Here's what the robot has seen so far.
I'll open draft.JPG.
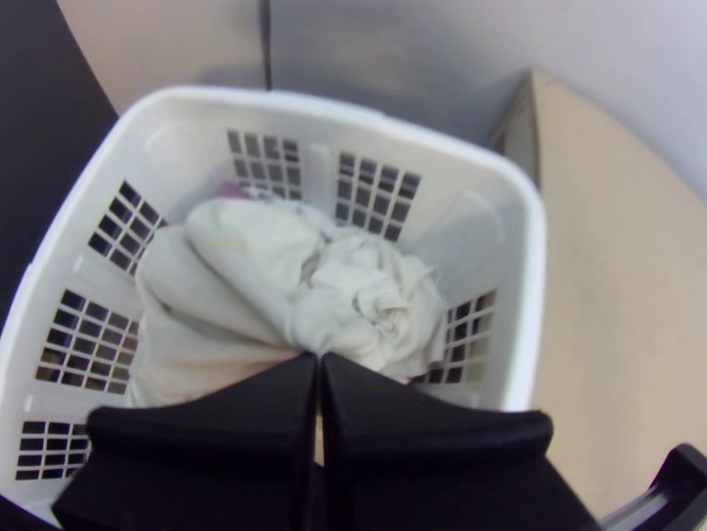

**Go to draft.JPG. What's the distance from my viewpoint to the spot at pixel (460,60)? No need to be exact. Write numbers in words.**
Forty-one centimetres.

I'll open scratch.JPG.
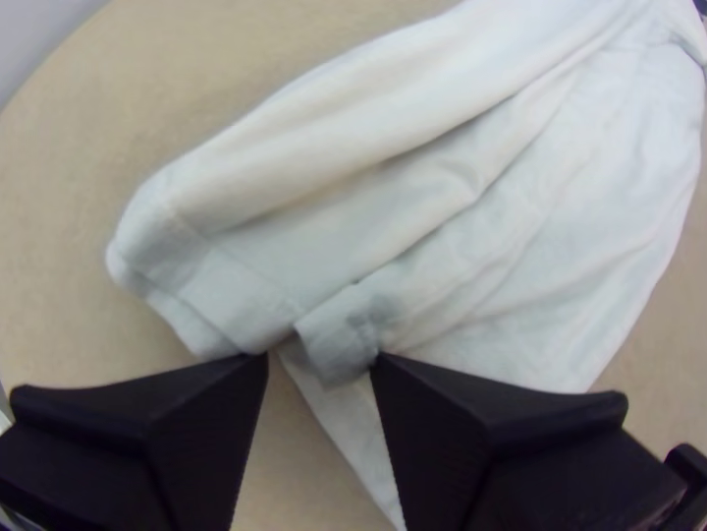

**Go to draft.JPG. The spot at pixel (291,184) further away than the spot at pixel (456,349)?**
Yes.

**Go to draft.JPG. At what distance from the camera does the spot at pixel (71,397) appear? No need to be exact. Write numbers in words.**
Twenty-five centimetres.

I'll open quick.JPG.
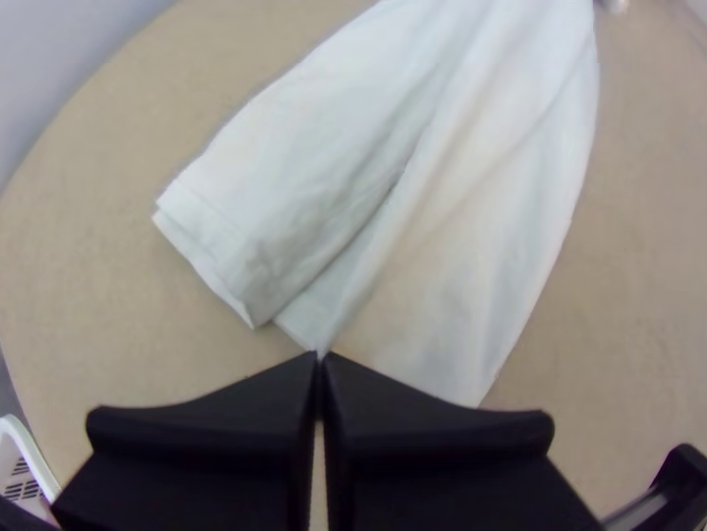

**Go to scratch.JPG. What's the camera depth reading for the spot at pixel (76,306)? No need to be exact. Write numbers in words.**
Thirteen centimetres.

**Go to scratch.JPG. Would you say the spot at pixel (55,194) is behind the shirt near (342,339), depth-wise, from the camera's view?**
Yes.

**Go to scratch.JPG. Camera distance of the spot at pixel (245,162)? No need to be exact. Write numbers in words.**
Nine centimetres.

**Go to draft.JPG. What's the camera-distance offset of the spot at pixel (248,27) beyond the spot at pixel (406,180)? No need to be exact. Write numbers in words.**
Fifteen centimetres.

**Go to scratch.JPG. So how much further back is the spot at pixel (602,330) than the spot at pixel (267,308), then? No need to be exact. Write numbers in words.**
Two centimetres.

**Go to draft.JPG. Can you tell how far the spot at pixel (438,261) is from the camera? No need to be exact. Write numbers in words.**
Thirty-six centimetres.

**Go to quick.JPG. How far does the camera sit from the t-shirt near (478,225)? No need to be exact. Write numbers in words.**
Seventeen centimetres.

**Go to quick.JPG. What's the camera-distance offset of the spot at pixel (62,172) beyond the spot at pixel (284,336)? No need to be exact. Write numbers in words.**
Four centimetres.

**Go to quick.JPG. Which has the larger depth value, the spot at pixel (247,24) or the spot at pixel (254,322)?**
The spot at pixel (247,24).

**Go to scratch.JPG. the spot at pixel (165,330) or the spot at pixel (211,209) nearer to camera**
The spot at pixel (211,209).

